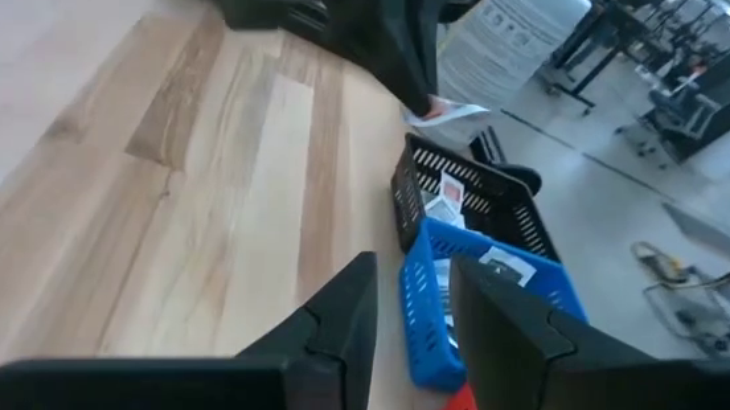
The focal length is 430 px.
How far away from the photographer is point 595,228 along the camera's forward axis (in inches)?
108.76

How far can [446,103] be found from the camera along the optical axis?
0.241 metres

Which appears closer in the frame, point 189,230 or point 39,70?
point 189,230

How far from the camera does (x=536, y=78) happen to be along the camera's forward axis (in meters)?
4.404

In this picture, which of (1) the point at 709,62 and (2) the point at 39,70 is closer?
(2) the point at 39,70

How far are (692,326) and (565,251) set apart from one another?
99.3 centimetres

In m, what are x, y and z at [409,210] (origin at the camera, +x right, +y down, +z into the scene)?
(0.037, 0.005, 0.358)

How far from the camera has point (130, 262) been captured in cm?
24.6

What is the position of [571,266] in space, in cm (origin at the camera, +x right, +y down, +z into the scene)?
(111.8, 33.1, 228.9)

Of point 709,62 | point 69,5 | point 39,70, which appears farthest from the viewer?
point 709,62

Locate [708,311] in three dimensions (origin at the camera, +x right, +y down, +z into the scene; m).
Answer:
(2.267, 0.703, 2.771)

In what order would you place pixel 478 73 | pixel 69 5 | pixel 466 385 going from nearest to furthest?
pixel 466 385 → pixel 69 5 → pixel 478 73

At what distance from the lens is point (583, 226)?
2.689 metres

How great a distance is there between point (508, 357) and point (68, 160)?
11.43 inches

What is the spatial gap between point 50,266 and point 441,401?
0.802 feet

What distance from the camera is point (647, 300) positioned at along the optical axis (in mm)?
2467

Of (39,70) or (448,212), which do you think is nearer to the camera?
(39,70)

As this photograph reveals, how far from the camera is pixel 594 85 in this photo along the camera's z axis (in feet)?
15.697

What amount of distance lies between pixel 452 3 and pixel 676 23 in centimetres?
540.7

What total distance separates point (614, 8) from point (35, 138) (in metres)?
4.990

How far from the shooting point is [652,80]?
15.218 ft

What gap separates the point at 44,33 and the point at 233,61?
0.151 meters

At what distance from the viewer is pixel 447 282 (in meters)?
0.323
